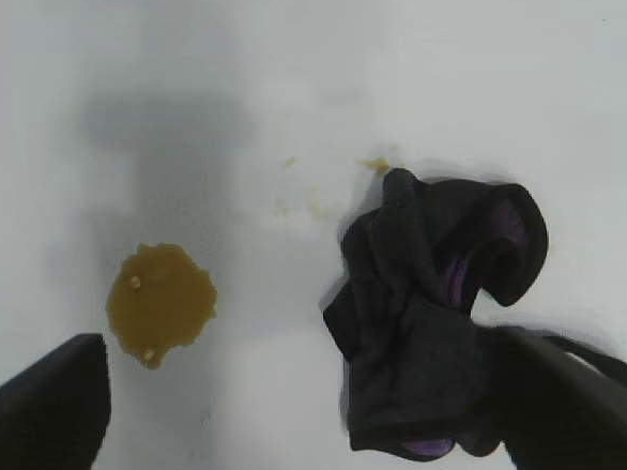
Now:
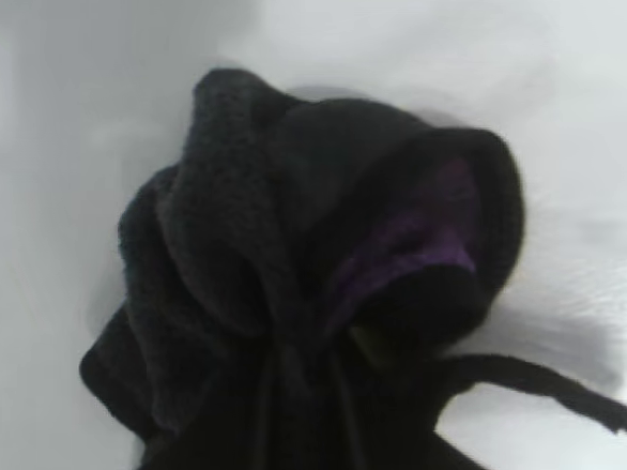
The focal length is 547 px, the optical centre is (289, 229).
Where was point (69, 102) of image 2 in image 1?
[69, 201]
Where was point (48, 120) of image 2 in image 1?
[61, 210]
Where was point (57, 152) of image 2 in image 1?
[65, 222]
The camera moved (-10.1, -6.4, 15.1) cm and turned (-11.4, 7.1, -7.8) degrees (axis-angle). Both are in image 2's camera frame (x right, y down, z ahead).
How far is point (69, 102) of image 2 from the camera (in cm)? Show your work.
In image 1: (69, 201)
Lens distortion: small
Without the rotation = (69, 201) rotated by (11.4, -7.1, 7.8) degrees = (-10, 46)
Shift in x = -10 − 69 = -79 px
Pixels from centre = -10 − 289 = -299 px
Depth = (focal length × move right − pixels from centre × move ahead) ÷ shift = (547 × (-10.1) − (-299) × 15.1) ÷ (-79) = (-5524.7 − (-4514.9)) ÷ (-79) = -1009.8 ÷ (-79) = 12.8 cm
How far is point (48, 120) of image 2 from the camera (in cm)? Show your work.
In image 1: (61, 210)
Lens distortion: small
Without the rotation = (61, 210) rotated by (11.4, -7.1, 7.8) degrees = (-20, 55)
Shift in x = -20 − 48 = -68 px
Pixels from centre = -20 − 289 = -309 px
Depth = (focal length × move right − pixels from centre × move ahead) ÷ shift = (547 × (-10.1) − (-309) × 15.1) ÷ (-68) = (-5524.7 − (-4665.9)) ÷ (-68) = -858.8 ÷ (-68) = 12.6 cm
